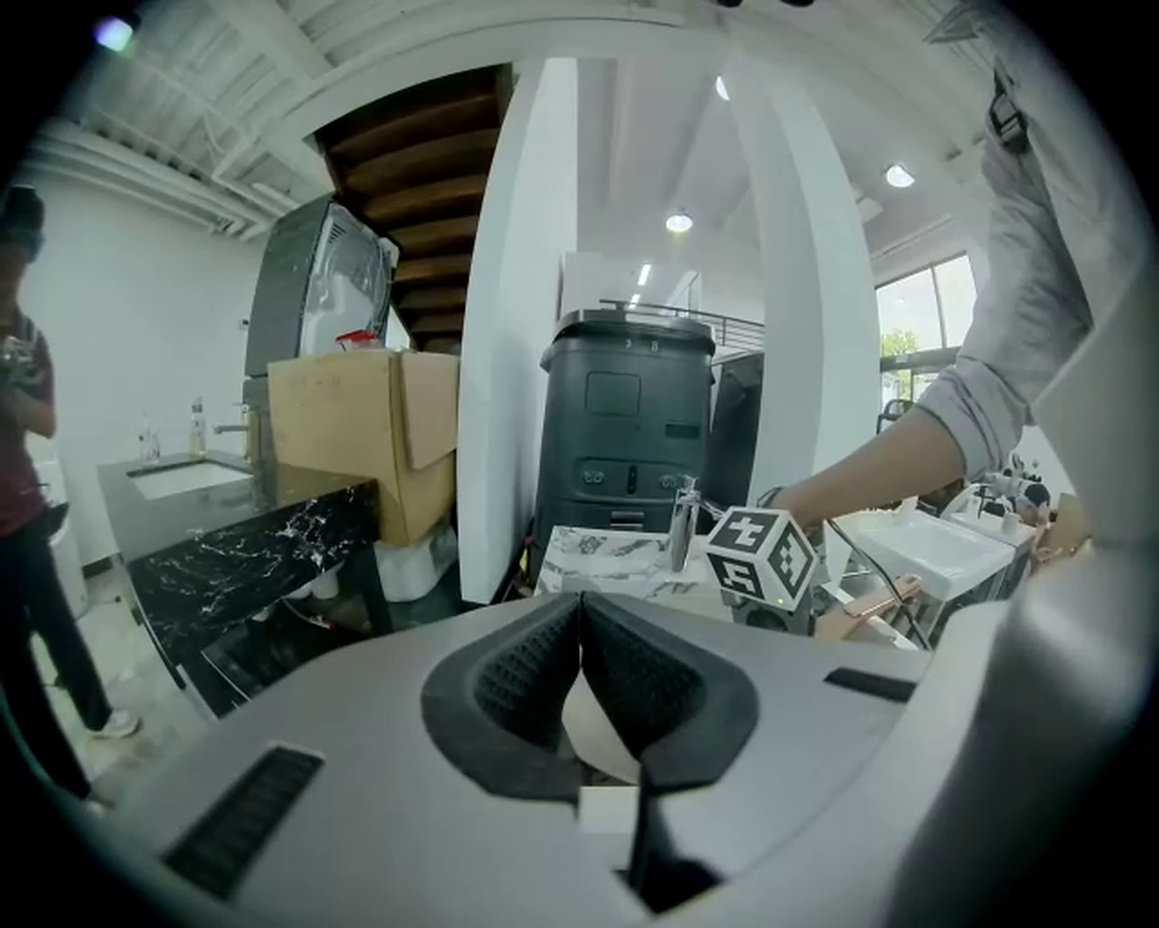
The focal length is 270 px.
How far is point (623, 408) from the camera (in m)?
0.81
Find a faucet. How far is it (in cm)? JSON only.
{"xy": [683, 526], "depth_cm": 44.7}
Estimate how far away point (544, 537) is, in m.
0.90
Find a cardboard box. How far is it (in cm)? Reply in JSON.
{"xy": [355, 437], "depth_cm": 52.9}
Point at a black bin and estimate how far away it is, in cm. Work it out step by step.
Location: (623, 437)
Endpoints: (542, 438), (707, 458)
Apparent size = sqrt((707 - 542)^2 + (458 - 438)^2) = 166 px
Physical size: about 54.8 cm
Depth = focal length * physical size / apparent size = 270 * 54.8 / 166 = 89.1 cm
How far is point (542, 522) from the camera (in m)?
0.91
